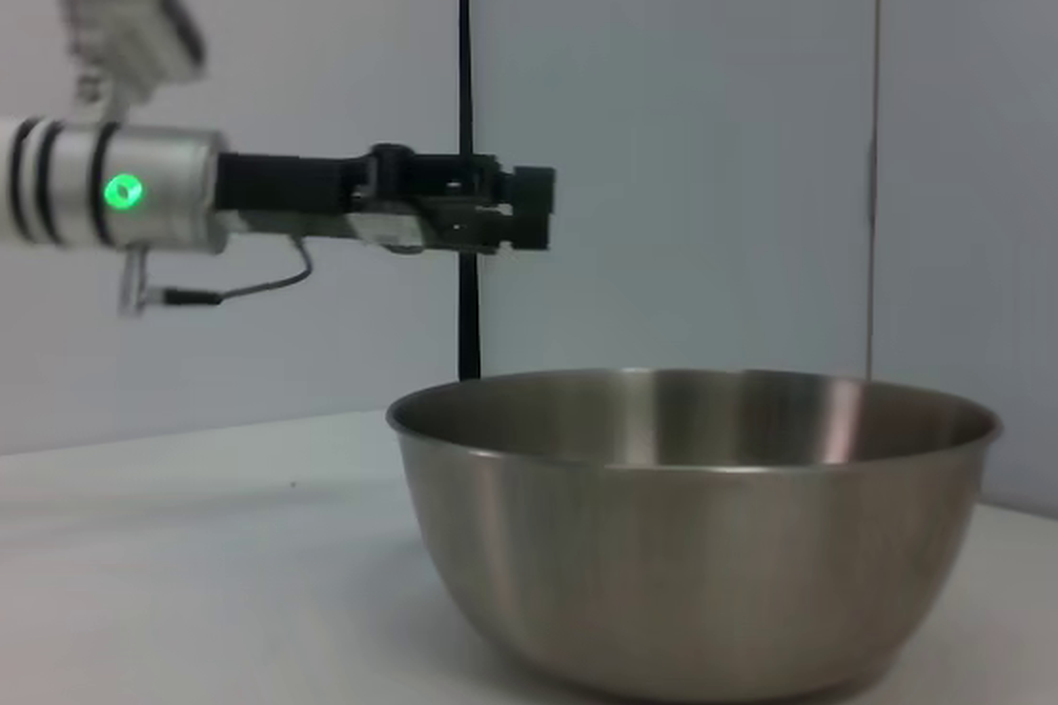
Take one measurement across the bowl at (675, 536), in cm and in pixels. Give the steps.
True span ≈ 18.1 cm
Edge pixels: (421, 531), (960, 543)
Span in the image = √((960 − 421)² + (543 − 531)²) = 539 px
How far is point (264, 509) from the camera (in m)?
0.65
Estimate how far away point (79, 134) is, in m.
0.51
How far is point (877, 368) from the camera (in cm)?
69.1
